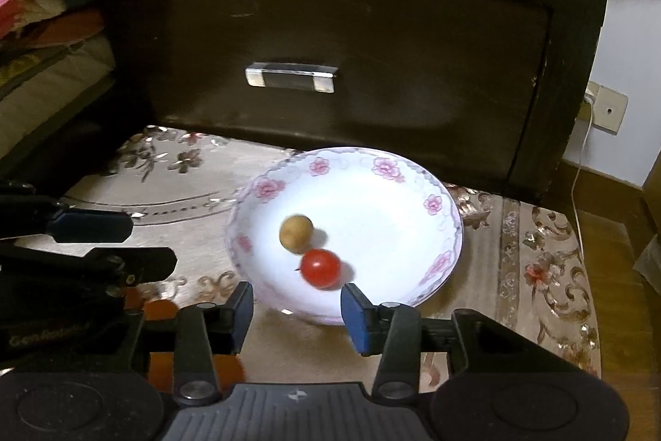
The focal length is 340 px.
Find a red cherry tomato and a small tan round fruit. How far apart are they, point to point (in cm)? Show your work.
Red cherry tomato: pixel (320, 268), depth ~ 22.6 cm
Small tan round fruit: pixel (296, 233), depth ~ 25.4 cm
Offset across the image ~ 2.7 cm
Depth offset = 25.4 - 22.6 = 2.8 cm
Total distance = sqrt(offset across the image**2 + depth offset**2) = sqrt(2.7**2 + 2.8**2) = 3.9 cm
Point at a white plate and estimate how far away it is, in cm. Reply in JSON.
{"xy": [393, 165], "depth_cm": 29.5}
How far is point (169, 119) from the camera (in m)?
0.425
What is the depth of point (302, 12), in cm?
26.3
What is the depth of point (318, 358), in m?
0.205
